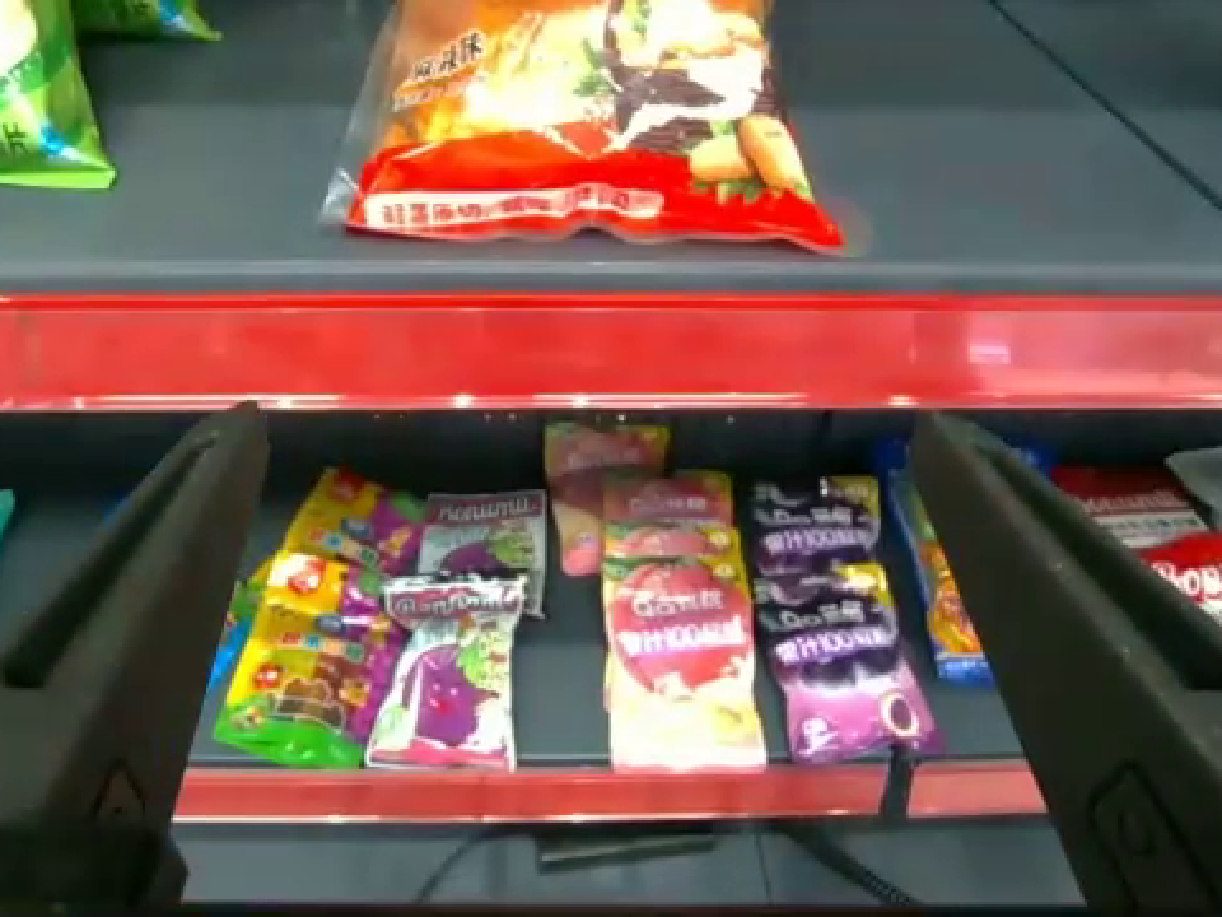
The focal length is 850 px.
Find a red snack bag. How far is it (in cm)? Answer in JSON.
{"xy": [594, 115], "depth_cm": 28.6}
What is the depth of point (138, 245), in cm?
29.6
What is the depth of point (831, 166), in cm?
34.3
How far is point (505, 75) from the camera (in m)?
0.290
